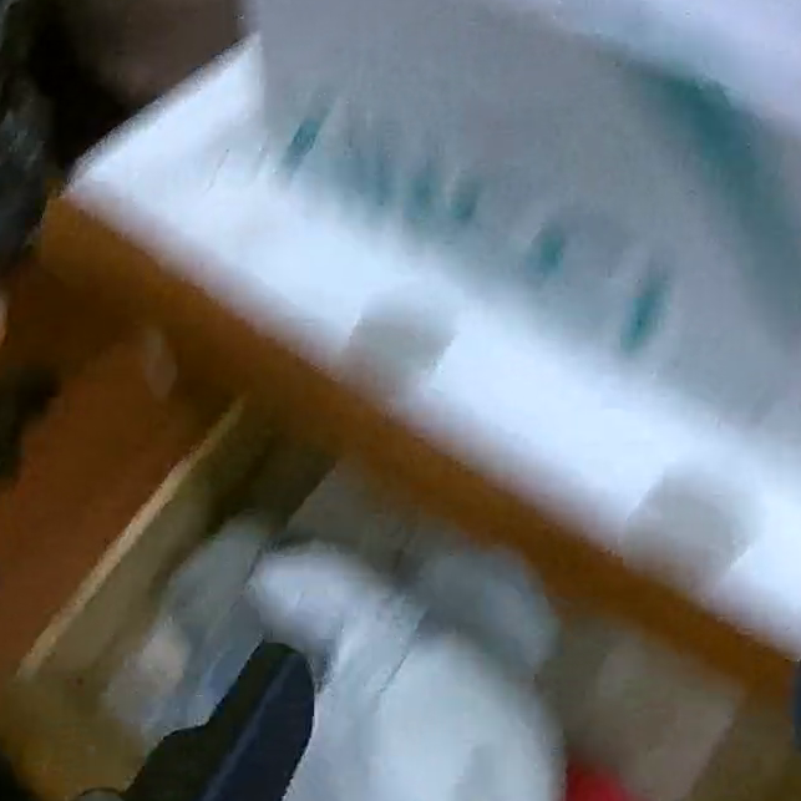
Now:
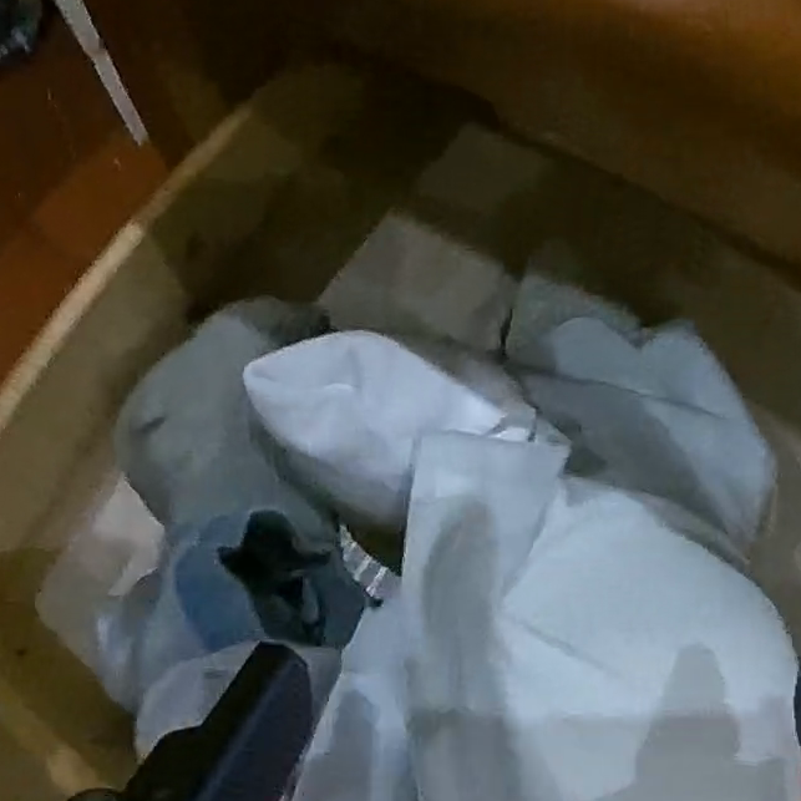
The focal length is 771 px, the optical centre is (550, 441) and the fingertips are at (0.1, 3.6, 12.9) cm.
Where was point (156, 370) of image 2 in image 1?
[194, 553]
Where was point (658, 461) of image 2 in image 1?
[485, 624]
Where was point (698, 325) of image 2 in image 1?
[524, 542]
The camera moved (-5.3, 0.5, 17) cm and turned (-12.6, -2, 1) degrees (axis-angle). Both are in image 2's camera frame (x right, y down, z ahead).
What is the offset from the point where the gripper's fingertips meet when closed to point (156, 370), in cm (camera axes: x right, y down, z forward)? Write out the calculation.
Match in image 1: (194, 553)
Lens distortion: too large to triangulate
Depth by eye ≈ 23.6 cm
Right of the camera ≈ -13.4 cm
Down from the camera ≈ -2.4 cm
From the fingertips = (right, down, depth) − fingertips = (-13.4, -2.4, 23.6) − (0.1, 3.6, 12.9) = (-13.5, -6.0, 10.7) cm
Between the fingers? no
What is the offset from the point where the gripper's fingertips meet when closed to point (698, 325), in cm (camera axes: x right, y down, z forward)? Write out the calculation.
Match in image 1: (524, 542)
Lens distortion: small
With the camera's turn undone = (524, 542) rotated by (12.6, 2, -1) degrees = (551, 372)
Shift in x = 551 − 698 = -147 px
Pixels from centre = 551 − 550 = 1 px
Depth = (focal length × move right − pixels from centre × move ahead) ÷ shift = (771 × (-5.3) − 1 × 17) ÷ (-147) = (-4086.3 − 17) ÷ (-147) = -4103.3 ÷ (-147) = 27.9 cm
Right of the camera ≈ 5.5 cm
Down from the camera ≈ -4.3 cm
From the fingertips = (right, down, depth) − fingertips = (5.5, -4.3, 27.9) − (0.1, 3.6, 12.9) = (5.4, -7.9, 15.0) cm
Between the fingers? no
